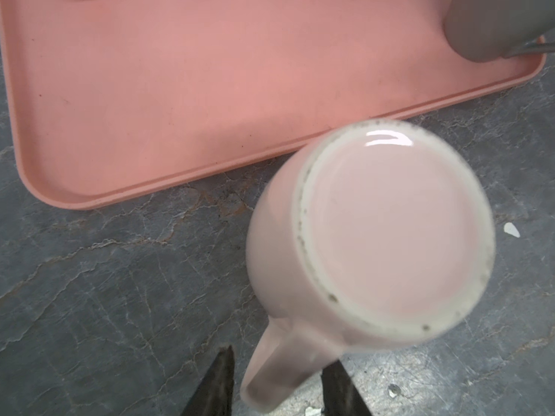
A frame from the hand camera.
quick one: does the pink mug move right or left to get to the tray at x=143, y=114?
(A) left
(B) right
-> A
Toward the pink mug: does the tray at x=143, y=114 go closer to the camera or farther from the camera?
(A) farther
(B) closer
-> B
For reaching the tray at x=143, y=114, does the pink mug go up or down in the picture?
(A) down
(B) up
-> B
